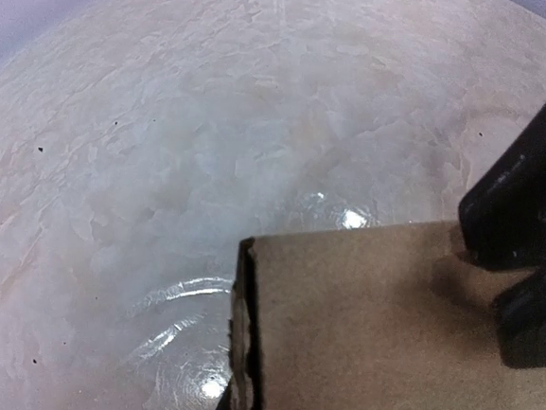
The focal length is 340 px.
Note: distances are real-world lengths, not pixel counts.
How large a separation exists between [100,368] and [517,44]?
1.409 feet

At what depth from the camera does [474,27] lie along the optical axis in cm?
26.7

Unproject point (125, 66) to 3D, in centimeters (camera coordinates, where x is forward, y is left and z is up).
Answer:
(25.1, 12.6, 11.8)

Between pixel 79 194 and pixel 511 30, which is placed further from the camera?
pixel 511 30

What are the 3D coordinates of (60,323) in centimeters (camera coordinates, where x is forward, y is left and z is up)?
(13.9, 10.8, -6.0)

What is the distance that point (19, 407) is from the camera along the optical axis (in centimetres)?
11.3

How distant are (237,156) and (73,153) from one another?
0.386ft

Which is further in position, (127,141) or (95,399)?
(127,141)

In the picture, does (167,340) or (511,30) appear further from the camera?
(511,30)

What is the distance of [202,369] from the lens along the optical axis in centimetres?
12.8

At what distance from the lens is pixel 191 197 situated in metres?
0.174

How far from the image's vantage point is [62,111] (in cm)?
22.8

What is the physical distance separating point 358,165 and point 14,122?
0.940ft

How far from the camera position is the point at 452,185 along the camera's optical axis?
16.9 centimetres

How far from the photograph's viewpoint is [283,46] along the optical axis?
24.6 centimetres

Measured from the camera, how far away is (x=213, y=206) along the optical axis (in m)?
0.170

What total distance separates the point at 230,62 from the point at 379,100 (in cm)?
11.5

